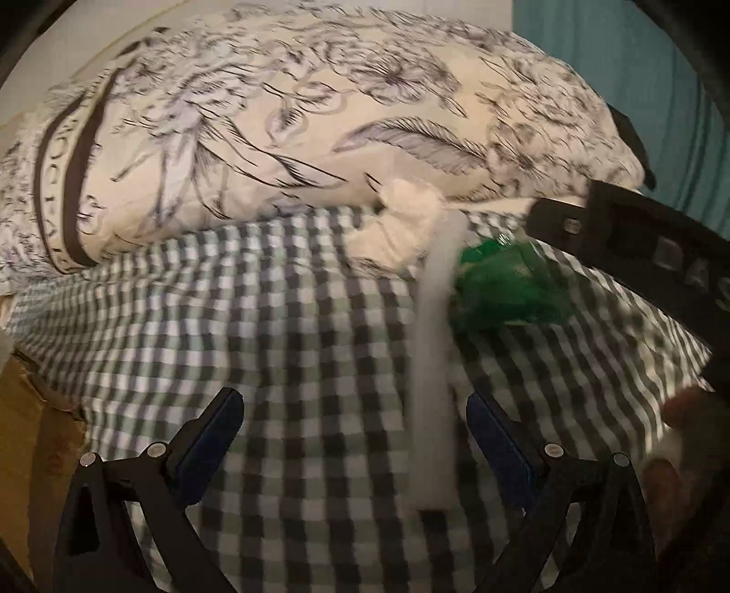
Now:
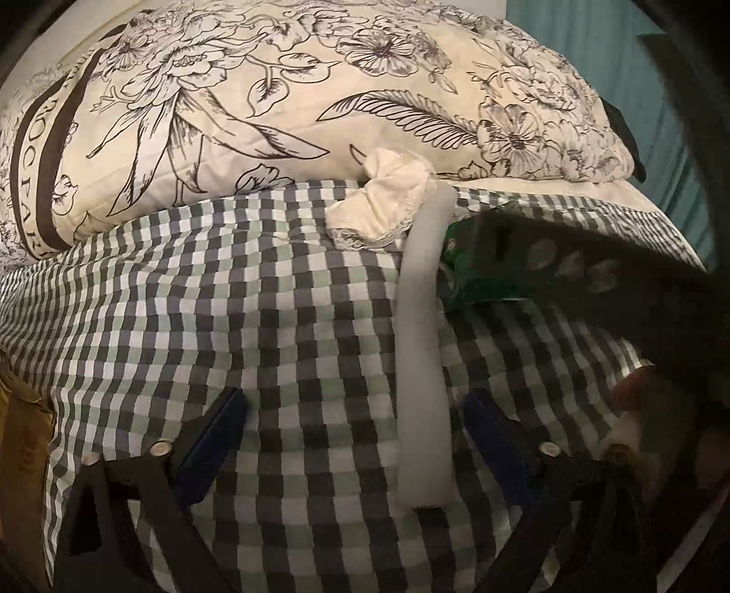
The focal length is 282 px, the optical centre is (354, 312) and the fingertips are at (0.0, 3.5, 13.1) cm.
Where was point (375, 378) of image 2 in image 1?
[388, 395]
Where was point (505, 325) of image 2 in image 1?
[508, 347]
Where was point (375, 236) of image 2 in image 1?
[390, 265]
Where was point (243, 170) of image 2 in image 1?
[266, 198]
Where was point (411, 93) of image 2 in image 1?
[422, 120]
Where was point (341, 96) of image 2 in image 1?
[355, 125]
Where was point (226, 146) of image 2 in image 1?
[249, 176]
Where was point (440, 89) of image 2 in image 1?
[450, 113]
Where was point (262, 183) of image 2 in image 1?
[283, 210]
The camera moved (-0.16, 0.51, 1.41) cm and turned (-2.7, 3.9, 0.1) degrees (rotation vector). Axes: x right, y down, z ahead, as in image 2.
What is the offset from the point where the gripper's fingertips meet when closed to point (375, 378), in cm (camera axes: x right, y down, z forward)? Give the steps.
In image 1: (388, 395)
Lens distortion: small
Without the rotation = (388, 395) rotated by (2.7, -3.9, -0.1) degrees = (368, 380)
Parallax in x = 368 - 375 = -7 px, too small to triangulate
Depth ≈ 10.8 cm
Right of the camera = (x - centre x) * depth / focal length = (375 - 354) * 10.8 / 282 = 0.8 cm
Down from the camera = (y - centre y) * depth / focal length = (378 - 312) * 10.8 / 282 = 2.5 cm
Offset = (right, down, depth) - fingertips = (0.8, 2.5, 10.8) - (0.0, 3.5, 13.1) = (0.8, -1.0, -2.3) cm
Between the fingers? maybe
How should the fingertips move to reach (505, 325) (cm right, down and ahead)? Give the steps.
In image 1: (508, 347)
Lens distortion: too large to triangulate
Depth ≈ 12.1 cm
Right of the camera ≈ 7.2 cm
Down from the camera ≈ 0.6 cm
Offset = (right, down, depth) - fingertips = (7.2, 0.6, 12.1) - (0.0, 3.5, 13.1) = (7.2, -2.9, -1.0) cm
Between the fingers? no
